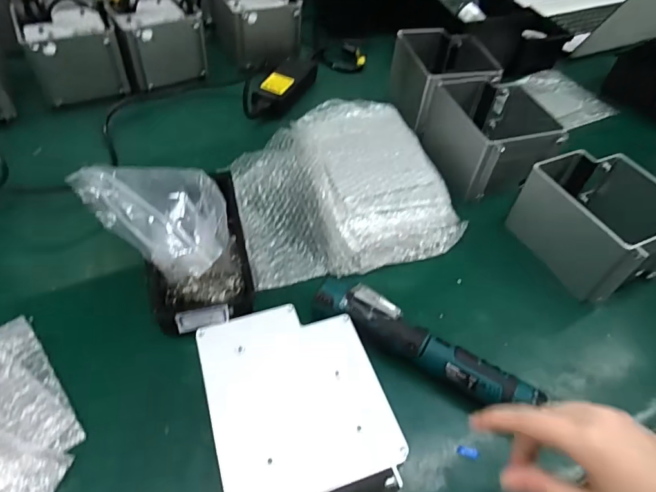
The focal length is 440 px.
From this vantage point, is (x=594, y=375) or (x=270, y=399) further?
(x=594, y=375)

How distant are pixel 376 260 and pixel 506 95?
0.35 metres

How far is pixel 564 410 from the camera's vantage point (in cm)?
27.4

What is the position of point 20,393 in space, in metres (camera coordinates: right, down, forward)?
(-0.286, 0.136, 0.412)

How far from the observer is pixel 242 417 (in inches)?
12.85

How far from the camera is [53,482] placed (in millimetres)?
370

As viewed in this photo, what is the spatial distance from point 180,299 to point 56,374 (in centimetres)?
13.3

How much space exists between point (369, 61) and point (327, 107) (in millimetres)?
306

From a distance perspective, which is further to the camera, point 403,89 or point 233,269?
point 403,89

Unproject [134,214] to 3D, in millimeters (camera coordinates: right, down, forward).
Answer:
(-168, -28, 385)

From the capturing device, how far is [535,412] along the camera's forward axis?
0.904 feet

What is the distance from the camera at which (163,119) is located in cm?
72.1

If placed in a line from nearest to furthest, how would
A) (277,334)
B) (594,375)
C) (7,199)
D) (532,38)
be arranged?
(277,334) < (594,375) < (7,199) < (532,38)

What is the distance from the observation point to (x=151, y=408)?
16.71 inches

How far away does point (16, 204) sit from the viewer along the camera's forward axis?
55.7 centimetres

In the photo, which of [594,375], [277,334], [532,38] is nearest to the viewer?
[277,334]

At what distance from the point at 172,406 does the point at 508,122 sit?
61.3 centimetres

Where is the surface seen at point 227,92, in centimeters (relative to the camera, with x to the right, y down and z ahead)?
(-16.9, -25.9, 74.8)

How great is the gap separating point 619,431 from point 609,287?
0.30 m

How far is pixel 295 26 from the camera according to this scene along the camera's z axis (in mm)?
789

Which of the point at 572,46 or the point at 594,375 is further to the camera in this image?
the point at 572,46

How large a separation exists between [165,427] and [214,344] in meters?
0.12

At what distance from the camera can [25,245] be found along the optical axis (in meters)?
0.53
